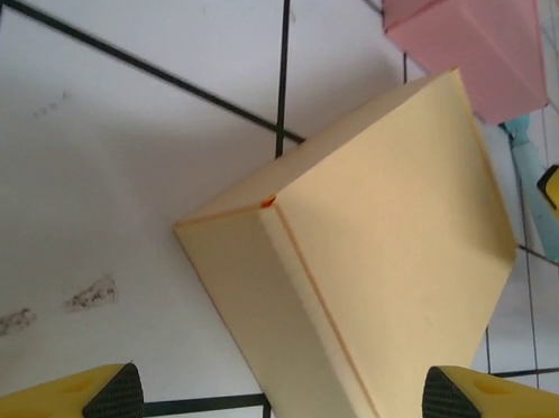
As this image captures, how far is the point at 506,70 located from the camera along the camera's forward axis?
0.918 ft

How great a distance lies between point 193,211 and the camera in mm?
142

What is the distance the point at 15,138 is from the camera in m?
0.108

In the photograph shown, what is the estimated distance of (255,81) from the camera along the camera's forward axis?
0.172m

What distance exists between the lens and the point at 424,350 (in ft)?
0.485

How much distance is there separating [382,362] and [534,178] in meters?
0.320

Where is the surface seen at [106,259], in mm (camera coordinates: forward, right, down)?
(119, -47, 14)

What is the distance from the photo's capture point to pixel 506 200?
0.362m

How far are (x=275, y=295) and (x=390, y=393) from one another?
48mm

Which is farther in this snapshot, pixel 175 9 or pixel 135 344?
pixel 175 9

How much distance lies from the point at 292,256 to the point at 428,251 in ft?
0.231

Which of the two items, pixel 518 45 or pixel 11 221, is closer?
pixel 11 221

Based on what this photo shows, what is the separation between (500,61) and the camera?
0.271m

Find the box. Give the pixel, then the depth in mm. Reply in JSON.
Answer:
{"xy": [368, 288], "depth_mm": 131}

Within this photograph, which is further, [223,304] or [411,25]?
[411,25]

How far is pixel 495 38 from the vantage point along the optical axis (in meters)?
0.260

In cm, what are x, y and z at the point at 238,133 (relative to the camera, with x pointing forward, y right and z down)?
(16.1, -1.5, -2.7)
